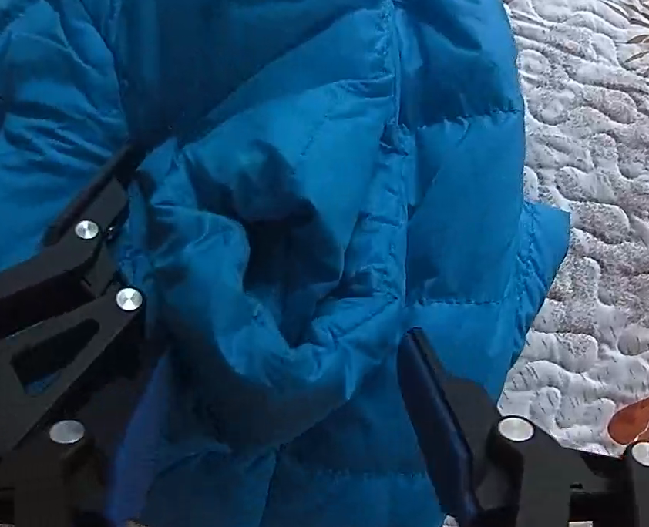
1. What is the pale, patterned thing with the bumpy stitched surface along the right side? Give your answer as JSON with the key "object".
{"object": "quilted bed cover or blanket"}
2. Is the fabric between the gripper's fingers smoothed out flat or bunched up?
Bunched up
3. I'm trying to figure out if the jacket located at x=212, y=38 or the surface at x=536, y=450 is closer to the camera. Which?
That's the surface at x=536, y=450.
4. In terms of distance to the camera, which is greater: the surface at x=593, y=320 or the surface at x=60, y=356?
The more distant is the surface at x=593, y=320.
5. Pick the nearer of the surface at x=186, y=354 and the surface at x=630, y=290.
It's the surface at x=186, y=354.
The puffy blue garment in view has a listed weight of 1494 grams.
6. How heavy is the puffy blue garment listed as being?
1494 grams
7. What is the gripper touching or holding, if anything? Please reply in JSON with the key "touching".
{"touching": "blue puffer jacket"}
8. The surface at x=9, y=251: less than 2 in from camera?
No.
